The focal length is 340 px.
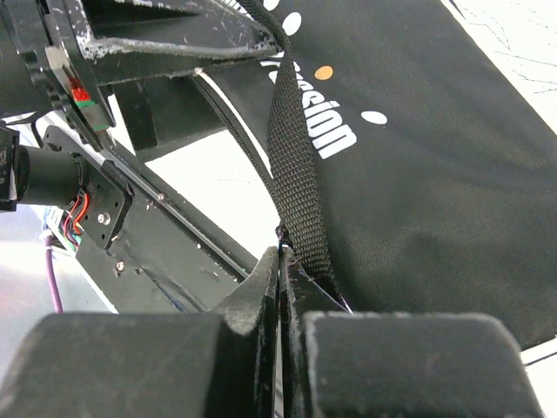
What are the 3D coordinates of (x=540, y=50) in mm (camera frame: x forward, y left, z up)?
(188, -144, 90)

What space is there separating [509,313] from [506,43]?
0.153 m

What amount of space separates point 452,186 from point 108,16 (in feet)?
0.564

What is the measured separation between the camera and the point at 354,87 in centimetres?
19.8

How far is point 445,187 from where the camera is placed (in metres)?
0.173

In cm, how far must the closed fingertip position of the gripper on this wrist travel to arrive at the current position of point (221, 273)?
15.6

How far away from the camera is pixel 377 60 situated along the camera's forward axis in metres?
0.203

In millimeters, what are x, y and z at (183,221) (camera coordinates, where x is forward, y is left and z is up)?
(323, 94, -8)

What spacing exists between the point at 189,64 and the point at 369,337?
0.463 feet

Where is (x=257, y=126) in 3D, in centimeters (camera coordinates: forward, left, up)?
(14.8, 1.1, 3.7)

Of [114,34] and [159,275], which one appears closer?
[114,34]

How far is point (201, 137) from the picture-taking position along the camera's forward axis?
217 mm

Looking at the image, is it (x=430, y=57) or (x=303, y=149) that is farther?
(x=430, y=57)

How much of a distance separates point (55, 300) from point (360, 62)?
0.437 metres

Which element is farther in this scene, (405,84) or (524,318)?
(405,84)

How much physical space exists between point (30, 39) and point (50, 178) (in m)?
0.274

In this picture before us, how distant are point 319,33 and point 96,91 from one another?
5.65 inches

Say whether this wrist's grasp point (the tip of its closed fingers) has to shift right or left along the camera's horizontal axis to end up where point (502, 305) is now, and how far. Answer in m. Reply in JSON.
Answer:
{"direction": "right", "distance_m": 0.105}

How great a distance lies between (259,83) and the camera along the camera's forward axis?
0.156m

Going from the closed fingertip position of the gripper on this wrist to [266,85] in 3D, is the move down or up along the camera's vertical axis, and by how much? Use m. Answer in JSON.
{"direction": "up", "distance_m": 0.078}

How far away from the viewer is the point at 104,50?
0.390 feet

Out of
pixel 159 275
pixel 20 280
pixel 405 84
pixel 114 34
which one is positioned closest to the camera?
pixel 114 34

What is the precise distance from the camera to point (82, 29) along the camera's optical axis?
11.7 cm

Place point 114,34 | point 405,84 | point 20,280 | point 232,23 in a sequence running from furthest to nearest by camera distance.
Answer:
point 20,280
point 405,84
point 232,23
point 114,34

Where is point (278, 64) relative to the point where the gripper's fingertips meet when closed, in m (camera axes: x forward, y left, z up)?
(0.015, 0.000, 0.091)

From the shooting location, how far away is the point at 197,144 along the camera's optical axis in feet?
1.038

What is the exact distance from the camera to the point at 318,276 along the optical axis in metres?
0.127
